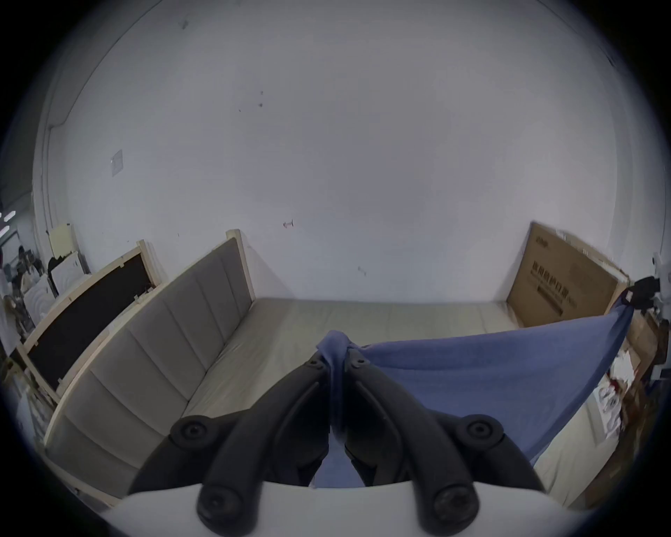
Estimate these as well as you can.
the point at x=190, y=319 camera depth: 542 millimeters
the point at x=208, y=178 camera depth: 776 millimeters
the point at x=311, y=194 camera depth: 780 millimeters
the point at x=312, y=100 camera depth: 589 millimeters
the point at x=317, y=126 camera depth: 644 millimeters
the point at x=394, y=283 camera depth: 933 millimeters
